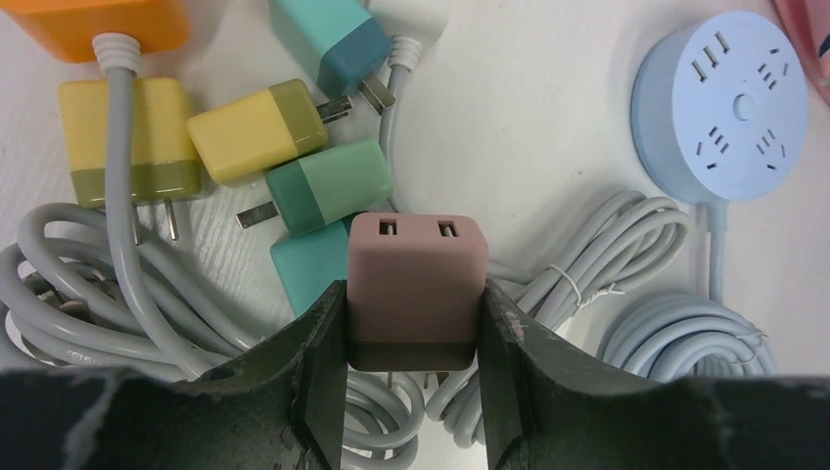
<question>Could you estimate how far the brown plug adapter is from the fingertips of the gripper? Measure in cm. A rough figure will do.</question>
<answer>3 centimeters.</answer>
